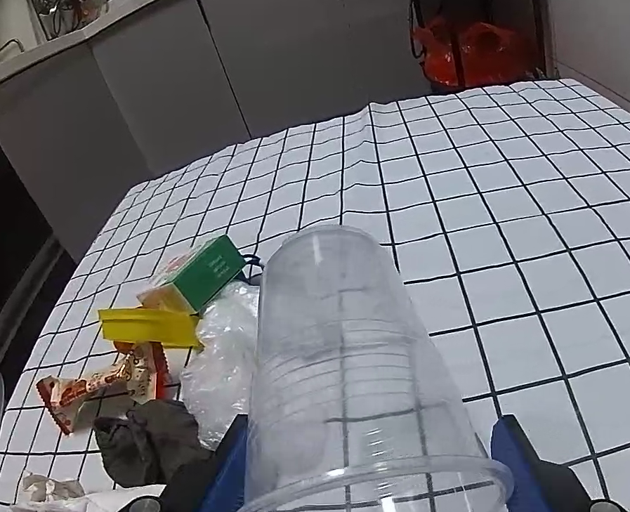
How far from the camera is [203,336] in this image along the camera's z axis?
0.253m

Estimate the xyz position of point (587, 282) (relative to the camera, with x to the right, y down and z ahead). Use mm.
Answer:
(165, 11, 227)

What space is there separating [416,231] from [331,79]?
0.932 meters

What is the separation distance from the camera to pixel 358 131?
50.1cm

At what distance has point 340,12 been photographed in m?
1.006

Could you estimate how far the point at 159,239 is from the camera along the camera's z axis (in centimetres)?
45.7

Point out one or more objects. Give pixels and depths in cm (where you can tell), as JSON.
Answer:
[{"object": "clear plastic cup", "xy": [352, 387]}, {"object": "checked cloth", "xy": [618, 267], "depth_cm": 22.7}]

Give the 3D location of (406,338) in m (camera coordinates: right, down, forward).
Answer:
(0.023, 0.021, 0.106)

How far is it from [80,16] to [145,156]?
755mm

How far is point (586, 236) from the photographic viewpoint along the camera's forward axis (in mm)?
257

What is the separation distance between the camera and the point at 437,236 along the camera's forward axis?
307 millimetres

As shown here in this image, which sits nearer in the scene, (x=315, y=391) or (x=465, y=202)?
(x=315, y=391)

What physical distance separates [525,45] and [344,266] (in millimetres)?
827

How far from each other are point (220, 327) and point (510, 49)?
78.0 cm

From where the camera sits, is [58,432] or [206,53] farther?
[206,53]

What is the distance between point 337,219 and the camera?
0.356 meters

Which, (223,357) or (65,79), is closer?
(223,357)

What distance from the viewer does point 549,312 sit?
22.0 cm
